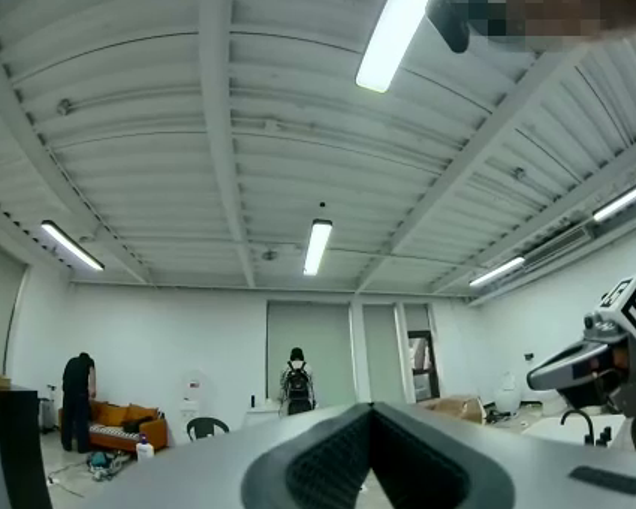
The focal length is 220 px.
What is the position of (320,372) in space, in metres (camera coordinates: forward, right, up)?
(3.584, -0.008, -2.011)

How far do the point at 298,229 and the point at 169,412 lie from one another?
338.0 centimetres

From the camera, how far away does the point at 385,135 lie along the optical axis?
1651 millimetres

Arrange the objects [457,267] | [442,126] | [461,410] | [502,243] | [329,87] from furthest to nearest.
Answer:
[457,267] → [502,243] → [461,410] → [442,126] → [329,87]

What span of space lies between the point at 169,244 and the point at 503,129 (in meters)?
3.768

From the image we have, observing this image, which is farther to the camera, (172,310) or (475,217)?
(172,310)

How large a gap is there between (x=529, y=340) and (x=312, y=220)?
15.628ft

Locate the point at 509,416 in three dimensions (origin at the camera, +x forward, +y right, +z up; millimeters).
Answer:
(2332, 3196, -2720)

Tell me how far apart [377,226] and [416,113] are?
4.738 ft

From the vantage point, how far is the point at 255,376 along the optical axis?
130.52 inches

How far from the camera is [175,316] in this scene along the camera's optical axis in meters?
3.567

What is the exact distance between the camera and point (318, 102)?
4.791 feet

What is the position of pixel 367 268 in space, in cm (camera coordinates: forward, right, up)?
(367.5, 80.7, -22.5)

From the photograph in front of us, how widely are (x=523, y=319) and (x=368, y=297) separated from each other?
337.8 cm

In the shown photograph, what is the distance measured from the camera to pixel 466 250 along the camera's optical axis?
3.138m

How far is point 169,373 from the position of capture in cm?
309.5

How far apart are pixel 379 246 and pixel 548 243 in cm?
290.3

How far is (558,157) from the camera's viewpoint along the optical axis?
4.662 ft

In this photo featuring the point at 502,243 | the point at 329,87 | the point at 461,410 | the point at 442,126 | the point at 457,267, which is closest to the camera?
the point at 329,87

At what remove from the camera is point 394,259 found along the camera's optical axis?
3443 millimetres

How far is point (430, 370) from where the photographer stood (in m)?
3.941

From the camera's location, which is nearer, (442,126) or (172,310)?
(442,126)

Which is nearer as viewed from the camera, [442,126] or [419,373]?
[442,126]
